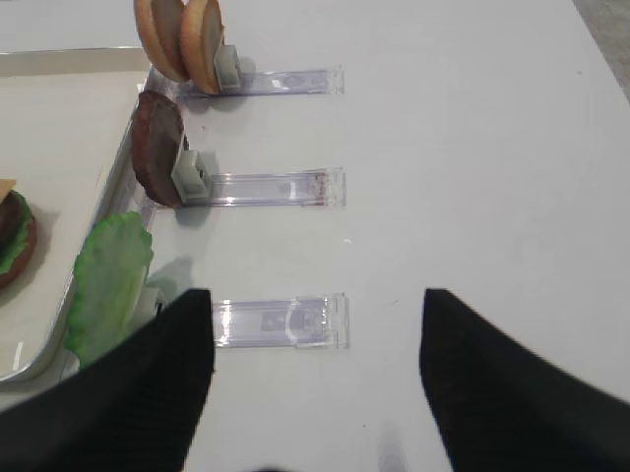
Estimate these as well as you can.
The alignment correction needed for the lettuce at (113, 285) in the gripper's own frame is 107mm left and 58mm down.
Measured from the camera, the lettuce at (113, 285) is 256mm away.
